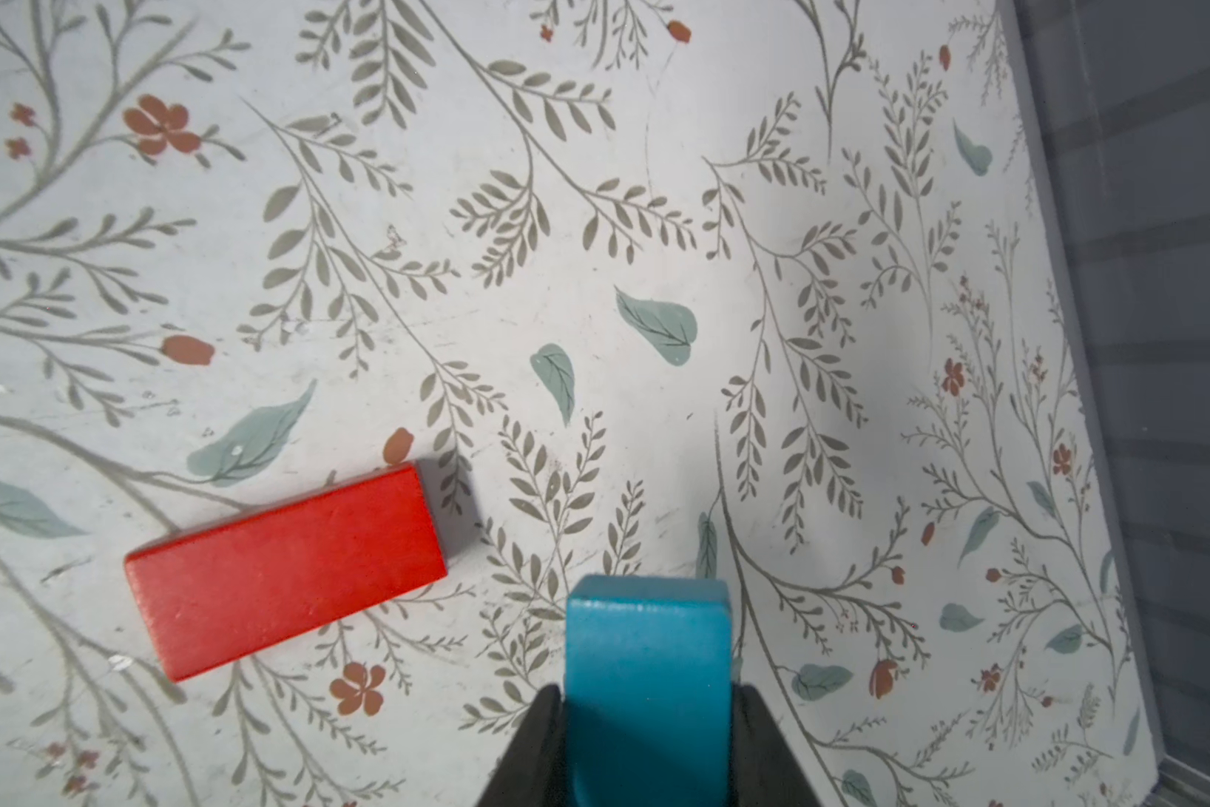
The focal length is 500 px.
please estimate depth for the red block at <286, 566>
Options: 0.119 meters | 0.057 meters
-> 0.119 meters
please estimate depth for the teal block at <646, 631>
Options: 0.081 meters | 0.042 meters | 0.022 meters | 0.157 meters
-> 0.081 meters
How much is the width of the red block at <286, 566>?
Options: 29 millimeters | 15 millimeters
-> 29 millimeters
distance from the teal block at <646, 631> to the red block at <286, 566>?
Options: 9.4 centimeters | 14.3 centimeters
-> 9.4 centimeters
